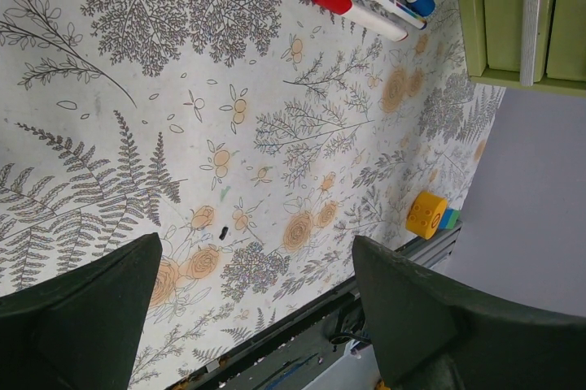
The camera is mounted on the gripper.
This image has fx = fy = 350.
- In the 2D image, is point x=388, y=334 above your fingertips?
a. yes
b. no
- b
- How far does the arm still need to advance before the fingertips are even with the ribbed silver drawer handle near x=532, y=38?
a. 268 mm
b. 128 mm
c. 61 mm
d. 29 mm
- a
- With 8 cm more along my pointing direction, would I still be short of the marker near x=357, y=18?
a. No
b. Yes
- b
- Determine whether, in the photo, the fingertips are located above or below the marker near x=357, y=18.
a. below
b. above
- a
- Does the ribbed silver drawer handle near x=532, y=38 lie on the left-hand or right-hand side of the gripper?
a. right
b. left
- a
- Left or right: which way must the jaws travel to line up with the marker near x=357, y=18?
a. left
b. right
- b
